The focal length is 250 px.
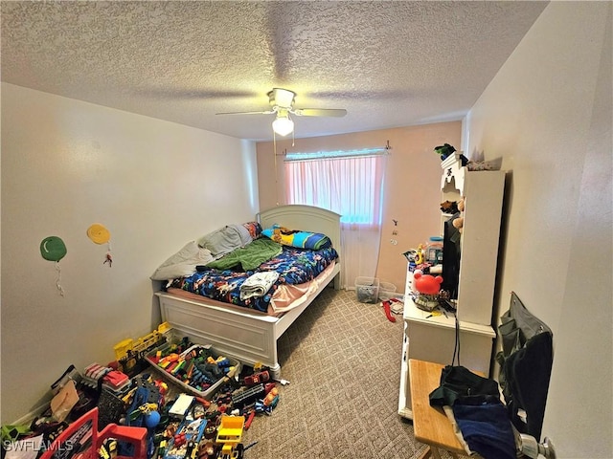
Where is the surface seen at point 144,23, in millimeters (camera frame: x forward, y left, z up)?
(1016, 664, 845)

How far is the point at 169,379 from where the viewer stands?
6.83 feet

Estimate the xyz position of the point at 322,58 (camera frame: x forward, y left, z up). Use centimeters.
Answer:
(134, -9, 92)

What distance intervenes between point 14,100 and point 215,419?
247 cm

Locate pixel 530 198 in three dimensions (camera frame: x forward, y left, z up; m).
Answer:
(1.13, -1.02, 0.14)

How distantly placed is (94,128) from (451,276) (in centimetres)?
305

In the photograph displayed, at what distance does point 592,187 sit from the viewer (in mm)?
490

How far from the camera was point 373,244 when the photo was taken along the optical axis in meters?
3.52

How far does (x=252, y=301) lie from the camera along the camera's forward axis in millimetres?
2096

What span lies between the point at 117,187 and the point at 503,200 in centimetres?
291

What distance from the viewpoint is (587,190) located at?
506 millimetres

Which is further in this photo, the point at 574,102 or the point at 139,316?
the point at 139,316

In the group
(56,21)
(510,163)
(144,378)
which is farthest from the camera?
(144,378)

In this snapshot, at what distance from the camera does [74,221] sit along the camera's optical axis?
1.91 meters

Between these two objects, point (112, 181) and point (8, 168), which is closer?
point (8, 168)

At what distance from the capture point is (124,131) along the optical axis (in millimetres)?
2227

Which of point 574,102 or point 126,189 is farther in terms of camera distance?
point 126,189

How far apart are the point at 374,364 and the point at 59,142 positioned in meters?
3.07

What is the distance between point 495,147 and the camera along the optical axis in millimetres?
1603

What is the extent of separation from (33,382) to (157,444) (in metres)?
1.02

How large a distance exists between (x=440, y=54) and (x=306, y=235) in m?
2.52

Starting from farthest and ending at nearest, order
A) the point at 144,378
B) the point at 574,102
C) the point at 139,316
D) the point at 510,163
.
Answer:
the point at 139,316, the point at 144,378, the point at 510,163, the point at 574,102

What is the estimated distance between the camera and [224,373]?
2053 mm
